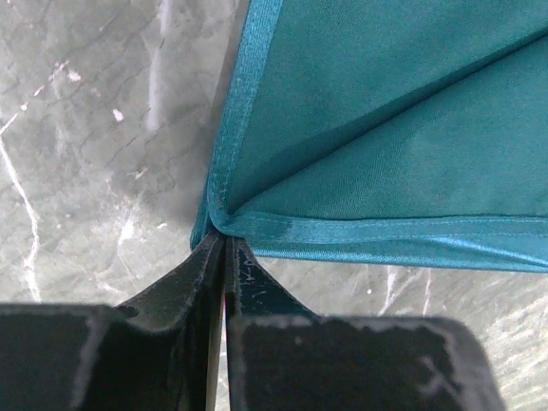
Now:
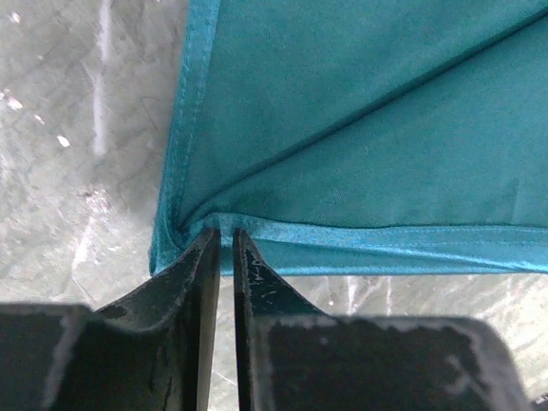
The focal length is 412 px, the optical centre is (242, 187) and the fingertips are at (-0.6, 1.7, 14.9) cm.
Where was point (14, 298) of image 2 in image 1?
[60, 273]
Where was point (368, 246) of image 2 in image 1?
[411, 236]
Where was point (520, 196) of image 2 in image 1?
out of view
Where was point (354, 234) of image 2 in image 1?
[398, 224]
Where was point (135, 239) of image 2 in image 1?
[180, 217]
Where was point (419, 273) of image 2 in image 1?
[459, 266]
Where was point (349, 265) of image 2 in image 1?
[390, 253]
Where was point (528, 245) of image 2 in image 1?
out of view
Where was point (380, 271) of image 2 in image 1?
[419, 263]
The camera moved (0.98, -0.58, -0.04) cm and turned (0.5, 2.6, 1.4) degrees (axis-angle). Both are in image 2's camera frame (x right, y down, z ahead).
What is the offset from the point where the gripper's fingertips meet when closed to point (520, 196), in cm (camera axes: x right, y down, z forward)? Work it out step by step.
Match in image 1: out of view, so can't triangulate
Estimated depth ≈ 17.8 cm
Right of the camera ≈ 12.2 cm
Down from the camera ≈ 0.4 cm
Offset = (right, down, depth) − fingertips = (12.2, 0.4, 17.8) − (-0.6, 1.7, 14.9) = (12.8, -1.3, 2.9) cm
Between the fingers? no
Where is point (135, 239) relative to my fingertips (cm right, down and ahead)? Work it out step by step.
Match in image 1: (180, 217)
Lens distortion: small
With the camera's turn undone = (180, 217) rotated by (-0.5, -2.6, -1.4) degrees = (161, 223)
Parallax in x = 161 − 135 = 26 px
Pixels from centre = 161 − 242 = -81 px
Depth = (focal length × move right − pixels from centre × move ahead) ÷ parallax = (412 × 0.98 − (-81) × (-0.04)) ÷ 26 = (403.76 − 3.24) ÷ 26 = 400.52 ÷ 26 = 15.4 cm
Right of the camera = (x − centre x) × depth ÷ focal length = (135 − 242) × 15.4 ÷ 412 = -4.0 cm
Down from the camera = (y − centre y) × depth ÷ focal length = (239 − 187) × 15.4 ÷ 412 = 1.9 cm
Offset = (right, down, depth) − fingertips = (-4.0, 1.9, 15.4) − (-0.6, 1.7, 14.9) = (-3.4, 0.2, 0.5) cm
Between the fingers? maybe
